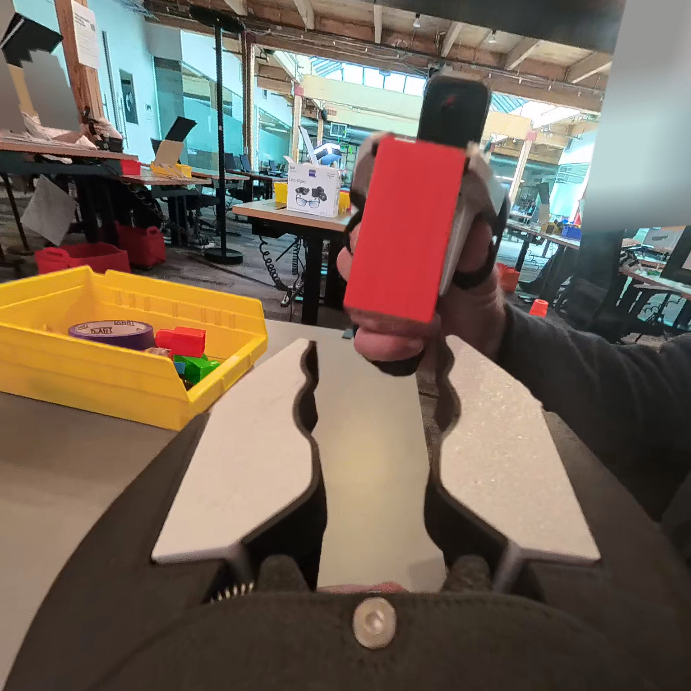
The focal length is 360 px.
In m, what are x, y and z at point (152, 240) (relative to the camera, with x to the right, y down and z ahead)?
(-1.600, -0.872, 3.318)

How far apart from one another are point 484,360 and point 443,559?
0.904 ft

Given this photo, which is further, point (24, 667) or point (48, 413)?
point (48, 413)

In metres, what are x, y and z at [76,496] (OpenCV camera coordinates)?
(-0.236, 0.136, 0.338)

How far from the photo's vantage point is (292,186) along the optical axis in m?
1.886

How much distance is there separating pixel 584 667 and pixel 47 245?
4.428 metres

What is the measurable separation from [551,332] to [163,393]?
38.5 centimetres

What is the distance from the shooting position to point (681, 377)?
0.287 meters

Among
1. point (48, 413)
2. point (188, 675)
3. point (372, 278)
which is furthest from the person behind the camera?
point (48, 413)

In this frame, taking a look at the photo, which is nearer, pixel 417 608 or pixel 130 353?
pixel 417 608

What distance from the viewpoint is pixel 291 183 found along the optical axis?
74.19 inches

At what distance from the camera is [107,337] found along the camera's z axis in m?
0.502

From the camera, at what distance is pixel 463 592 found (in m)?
0.051

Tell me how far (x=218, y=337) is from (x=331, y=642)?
0.583 m

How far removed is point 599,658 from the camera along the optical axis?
40mm

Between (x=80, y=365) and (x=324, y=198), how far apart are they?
1653 mm

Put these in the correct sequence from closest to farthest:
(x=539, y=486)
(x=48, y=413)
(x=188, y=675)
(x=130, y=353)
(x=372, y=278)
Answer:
(x=188, y=675) → (x=539, y=486) → (x=372, y=278) → (x=130, y=353) → (x=48, y=413)

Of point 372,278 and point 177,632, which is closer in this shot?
point 177,632

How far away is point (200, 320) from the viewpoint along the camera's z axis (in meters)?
0.591

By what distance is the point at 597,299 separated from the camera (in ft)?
7.131

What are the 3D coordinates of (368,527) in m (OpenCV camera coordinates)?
(0.023, 0.172, 0.331)

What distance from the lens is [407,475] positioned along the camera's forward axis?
39.8cm

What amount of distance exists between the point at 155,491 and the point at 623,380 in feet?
1.149
